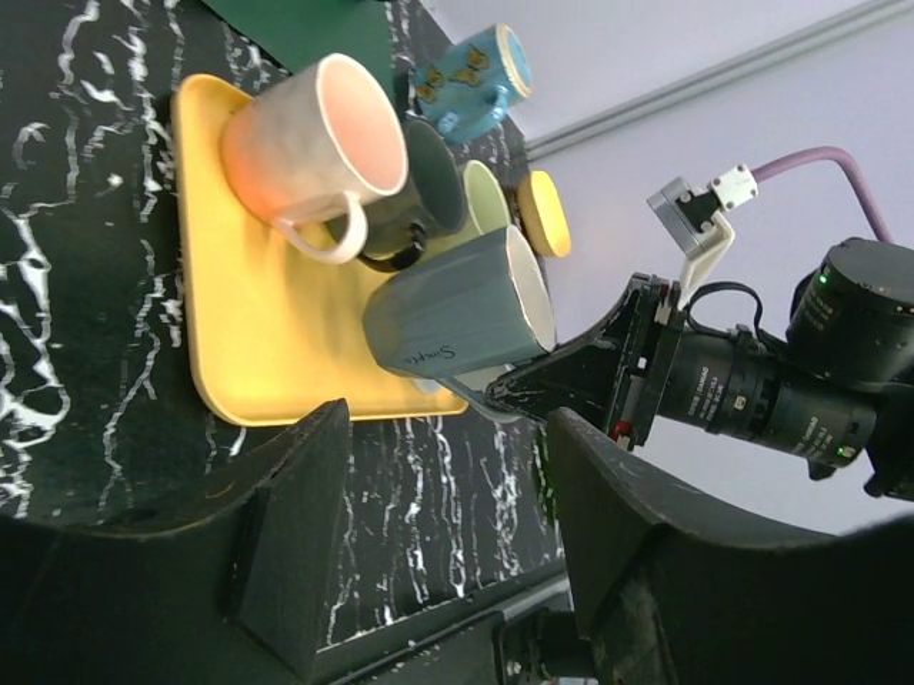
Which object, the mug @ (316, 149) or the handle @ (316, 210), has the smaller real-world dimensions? the handle
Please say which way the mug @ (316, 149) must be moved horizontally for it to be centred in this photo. right
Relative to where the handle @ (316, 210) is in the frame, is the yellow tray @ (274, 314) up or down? down
